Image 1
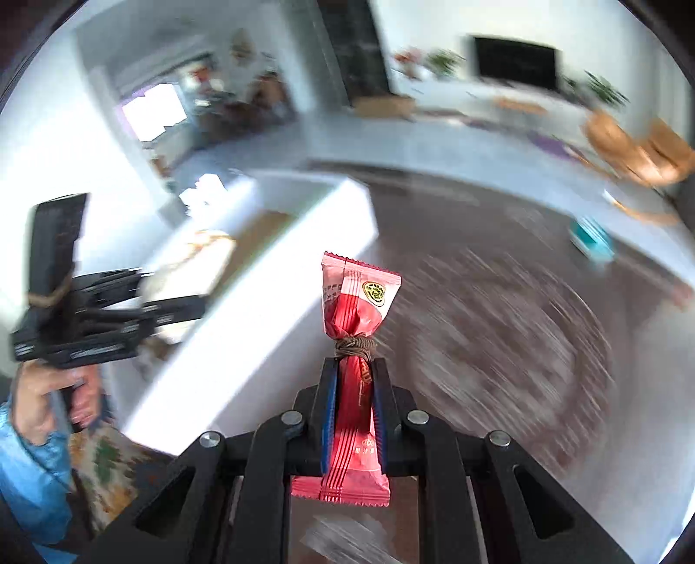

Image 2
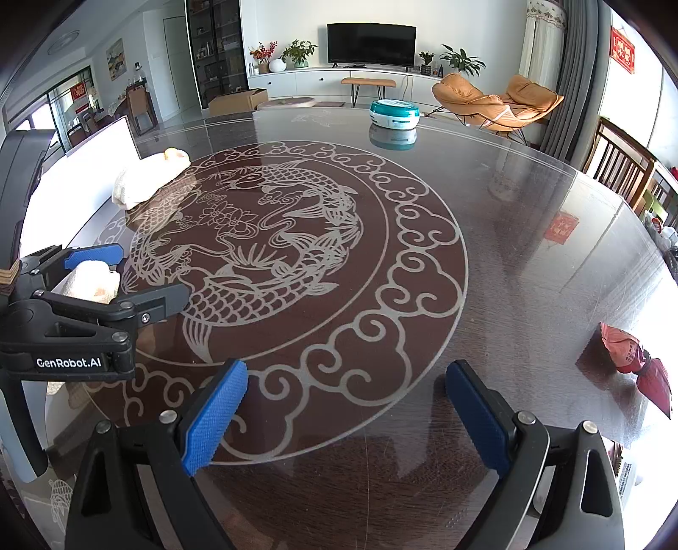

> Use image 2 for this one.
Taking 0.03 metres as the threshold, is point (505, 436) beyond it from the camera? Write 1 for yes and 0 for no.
1
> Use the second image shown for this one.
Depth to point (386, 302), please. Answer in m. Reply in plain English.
Somewhere near 0.150 metres.
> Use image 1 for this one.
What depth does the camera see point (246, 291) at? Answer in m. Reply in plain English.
Around 0.319 metres.
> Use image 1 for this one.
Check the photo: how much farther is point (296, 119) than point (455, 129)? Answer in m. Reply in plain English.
1.385 metres.
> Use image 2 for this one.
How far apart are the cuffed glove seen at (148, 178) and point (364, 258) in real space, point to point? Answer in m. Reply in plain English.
Approximately 0.276 metres.
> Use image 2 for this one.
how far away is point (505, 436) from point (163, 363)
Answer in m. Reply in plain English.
About 0.170 metres apart.
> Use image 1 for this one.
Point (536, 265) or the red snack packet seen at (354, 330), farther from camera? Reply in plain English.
Point (536, 265) is the farther one.
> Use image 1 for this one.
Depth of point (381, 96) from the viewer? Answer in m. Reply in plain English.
The camera is 2.623 metres from point (381, 96).
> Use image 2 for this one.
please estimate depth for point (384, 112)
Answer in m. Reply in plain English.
It's about 0.315 metres away.
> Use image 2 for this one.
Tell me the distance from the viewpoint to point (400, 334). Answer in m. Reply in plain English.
It's about 0.137 metres away.
